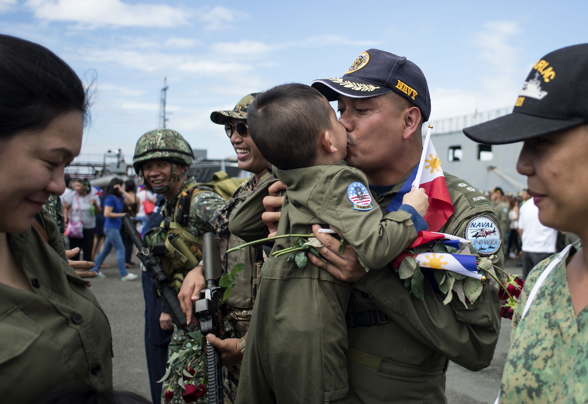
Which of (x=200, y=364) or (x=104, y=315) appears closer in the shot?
(x=104, y=315)

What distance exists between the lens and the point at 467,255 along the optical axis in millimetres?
1485

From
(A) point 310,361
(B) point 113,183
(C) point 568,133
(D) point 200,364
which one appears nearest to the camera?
(C) point 568,133

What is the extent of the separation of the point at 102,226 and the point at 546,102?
12949 millimetres

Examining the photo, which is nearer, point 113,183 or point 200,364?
point 200,364

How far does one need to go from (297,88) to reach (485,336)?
4.09ft

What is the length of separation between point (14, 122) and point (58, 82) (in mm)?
194

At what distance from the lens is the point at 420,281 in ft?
5.10

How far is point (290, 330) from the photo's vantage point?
1.53 m

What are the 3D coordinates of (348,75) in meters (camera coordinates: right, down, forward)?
(0.27, -0.61, 2.02)

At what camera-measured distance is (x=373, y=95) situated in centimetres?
187

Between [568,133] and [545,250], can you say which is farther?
[545,250]

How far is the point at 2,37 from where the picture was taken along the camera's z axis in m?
1.20

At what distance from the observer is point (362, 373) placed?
166 centimetres

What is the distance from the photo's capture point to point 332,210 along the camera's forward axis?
1.56 metres

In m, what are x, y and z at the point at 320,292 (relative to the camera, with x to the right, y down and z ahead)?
(0.10, 0.34, 1.56)

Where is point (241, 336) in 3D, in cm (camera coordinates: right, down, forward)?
(-33, 85, 263)

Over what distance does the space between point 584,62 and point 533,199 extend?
390mm

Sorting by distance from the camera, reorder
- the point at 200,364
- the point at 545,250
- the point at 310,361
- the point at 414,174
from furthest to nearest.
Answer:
the point at 545,250 → the point at 200,364 → the point at 414,174 → the point at 310,361

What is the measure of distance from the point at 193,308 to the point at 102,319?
1242 millimetres

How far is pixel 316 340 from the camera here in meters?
1.49

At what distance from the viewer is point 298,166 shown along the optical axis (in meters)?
1.74

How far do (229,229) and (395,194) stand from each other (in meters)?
0.84
